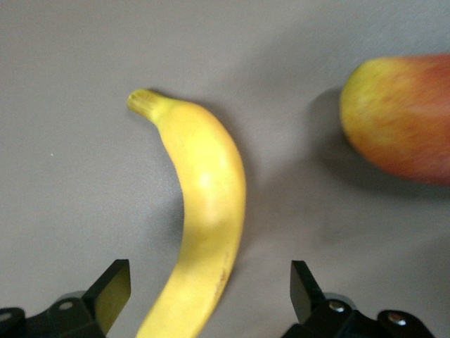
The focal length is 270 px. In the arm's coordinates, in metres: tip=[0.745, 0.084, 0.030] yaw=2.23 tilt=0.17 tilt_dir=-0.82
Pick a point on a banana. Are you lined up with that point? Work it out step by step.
Banana: at (204, 233)
Going straight down, the gripper lands at: (210, 275)
Offset right in the image: about 0.000 m
Offset up in the image: about 0.029 m
Image right, in the arm's axes = (cos(yaw), sin(yaw)) = (cos(2.23), sin(2.23)) = (-0.612, 0.790)
Image up, in the arm's axes = (-sin(yaw), cos(yaw)) = (-0.790, -0.612)
Move = offset right * image right + offset up * image up = 0.000 * (-0.612, 0.790) + 0.029 * (-0.790, -0.612) = (-0.023, -0.018) m
Goal = tip + move = (0.745, 0.084) + (-0.023, -0.018) = (0.722, 0.066) m
Length of the move = sqrt((-0.023)^2 + (-0.018)^2) = 0.029 m
Lined up (within 0.02 m)? 0.029 >= 0.02, so no
